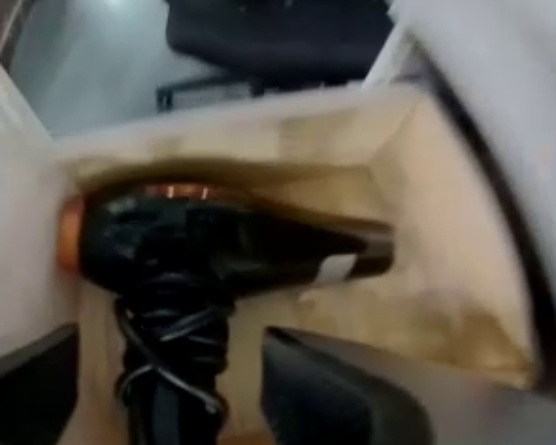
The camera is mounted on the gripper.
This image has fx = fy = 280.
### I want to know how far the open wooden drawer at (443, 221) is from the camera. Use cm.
22.1 centimetres

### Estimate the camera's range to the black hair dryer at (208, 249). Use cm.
15.6 centimetres

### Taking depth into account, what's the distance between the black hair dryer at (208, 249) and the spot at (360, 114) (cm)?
14.3 centimetres

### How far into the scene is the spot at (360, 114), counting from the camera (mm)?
202 millimetres

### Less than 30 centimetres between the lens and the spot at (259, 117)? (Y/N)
Y

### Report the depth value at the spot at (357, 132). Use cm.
22.5 centimetres

